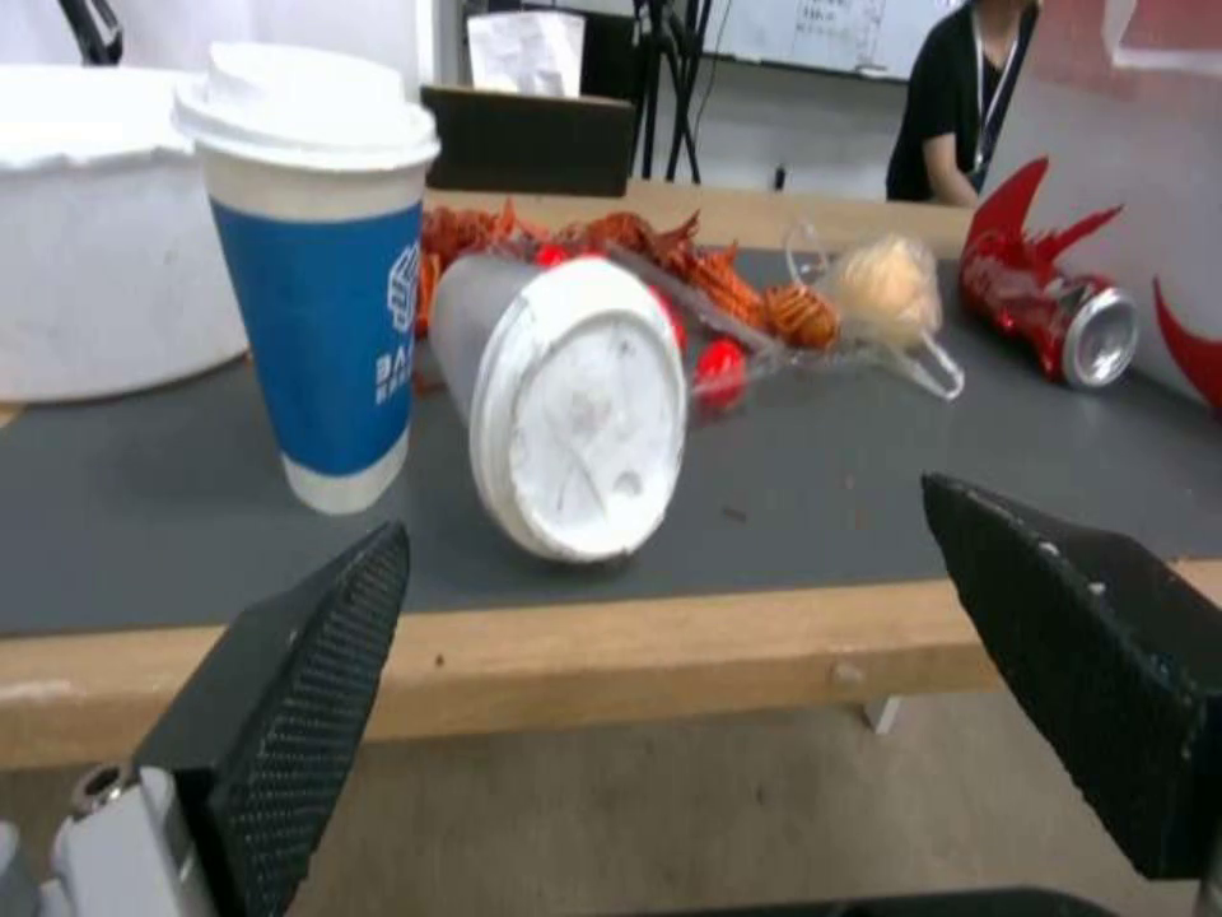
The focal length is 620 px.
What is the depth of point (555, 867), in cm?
98.0
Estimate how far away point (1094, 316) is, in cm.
40.2
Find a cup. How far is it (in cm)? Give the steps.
Location: (561, 367)
Opposite edges: (468, 431), (680, 363)
Span in pixels = sqrt((680 - 468)^2 + (431 - 363)^2) = 223 px
Actual span: about 7.6 cm
Depth = focal length * actual span / span in pixels = 620 * 7.6 / 223 = 21.1 cm
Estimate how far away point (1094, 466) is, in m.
0.338
